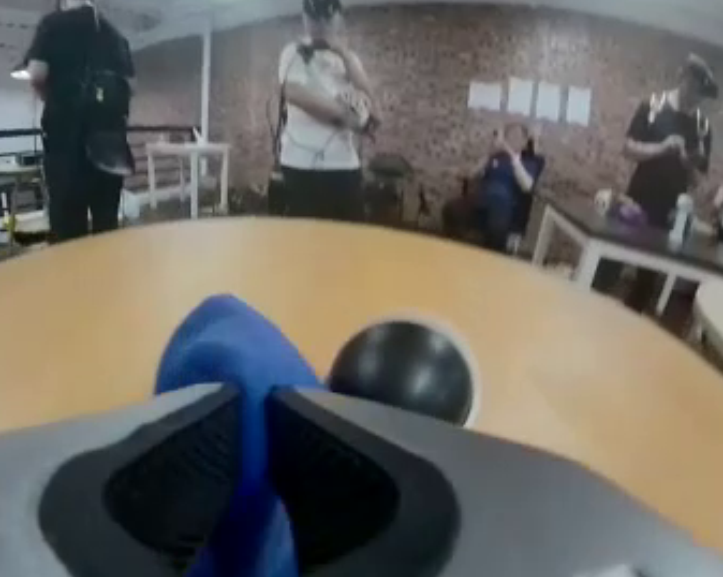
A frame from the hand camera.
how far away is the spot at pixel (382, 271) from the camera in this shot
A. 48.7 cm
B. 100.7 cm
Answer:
A.
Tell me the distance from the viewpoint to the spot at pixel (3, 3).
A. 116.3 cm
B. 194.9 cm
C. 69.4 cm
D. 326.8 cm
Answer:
A.
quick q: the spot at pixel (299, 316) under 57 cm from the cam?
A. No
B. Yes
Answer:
B.
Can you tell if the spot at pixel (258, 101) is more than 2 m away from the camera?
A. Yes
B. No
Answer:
A.
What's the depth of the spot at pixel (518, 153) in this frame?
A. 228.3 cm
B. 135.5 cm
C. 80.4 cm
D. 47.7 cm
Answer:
A.
